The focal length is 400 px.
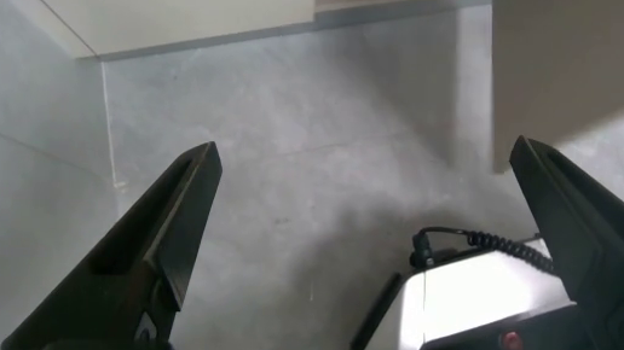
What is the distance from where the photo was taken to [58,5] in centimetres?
56.1

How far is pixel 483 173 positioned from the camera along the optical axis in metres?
0.796

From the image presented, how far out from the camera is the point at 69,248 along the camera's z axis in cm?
58.9

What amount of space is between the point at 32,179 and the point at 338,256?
492 mm

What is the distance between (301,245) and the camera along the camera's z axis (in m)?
0.759

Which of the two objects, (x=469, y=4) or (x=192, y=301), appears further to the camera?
(x=469, y=4)

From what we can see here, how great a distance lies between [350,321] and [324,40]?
57.6 centimetres

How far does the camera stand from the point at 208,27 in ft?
2.243

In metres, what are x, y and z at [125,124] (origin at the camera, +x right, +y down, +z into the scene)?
(-0.357, -0.097, 0.773)

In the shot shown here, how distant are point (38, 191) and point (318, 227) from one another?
17.48 inches

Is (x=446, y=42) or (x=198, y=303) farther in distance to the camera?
(x=446, y=42)

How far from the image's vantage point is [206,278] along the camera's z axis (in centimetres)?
73.8

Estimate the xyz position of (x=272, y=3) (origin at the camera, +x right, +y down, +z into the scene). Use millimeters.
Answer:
(-66, -289, 659)

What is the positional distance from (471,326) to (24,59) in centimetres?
69.2

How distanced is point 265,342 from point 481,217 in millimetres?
483

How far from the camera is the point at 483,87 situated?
0.830m

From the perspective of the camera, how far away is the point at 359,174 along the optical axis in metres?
0.786

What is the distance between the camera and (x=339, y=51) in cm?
84.1

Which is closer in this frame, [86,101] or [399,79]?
[86,101]

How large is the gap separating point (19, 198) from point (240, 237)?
348 mm

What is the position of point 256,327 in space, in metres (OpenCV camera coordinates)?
(-0.100, 0.278, 0.725)
